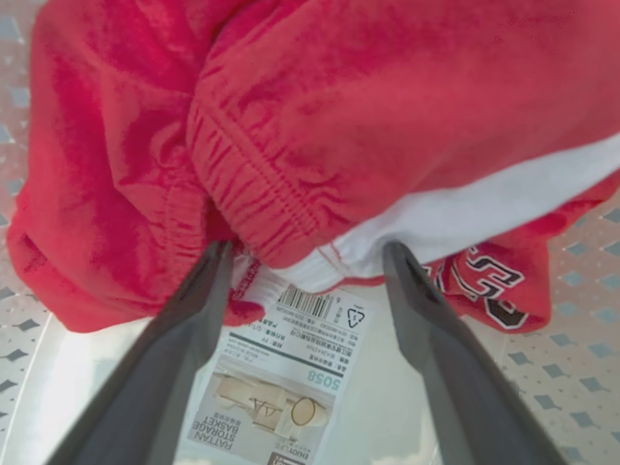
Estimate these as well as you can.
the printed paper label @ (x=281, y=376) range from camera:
17.0 cm
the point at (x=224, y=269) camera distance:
9.6 cm
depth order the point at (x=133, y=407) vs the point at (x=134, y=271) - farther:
The point at (x=134, y=271)
